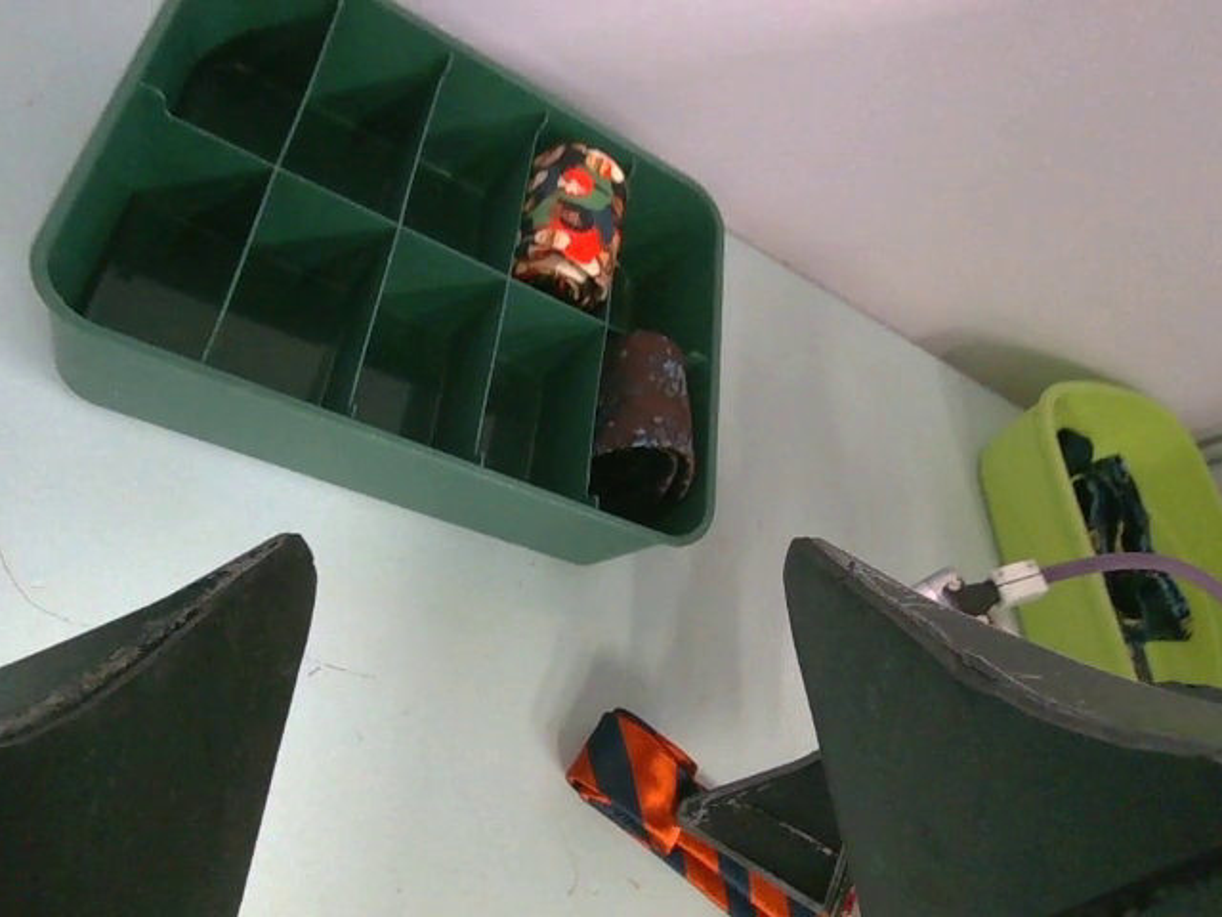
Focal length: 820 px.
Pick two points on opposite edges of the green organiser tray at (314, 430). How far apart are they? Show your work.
Real size: about 30.7 cm
Opposite edges: (82, 149), (720, 362)
Size in the image = sqrt((720 - 82)^2 + (362 - 149)^2) = 673 px
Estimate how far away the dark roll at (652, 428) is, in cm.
39.3
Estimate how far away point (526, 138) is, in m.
0.462
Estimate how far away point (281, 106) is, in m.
0.450
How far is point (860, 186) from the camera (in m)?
0.594
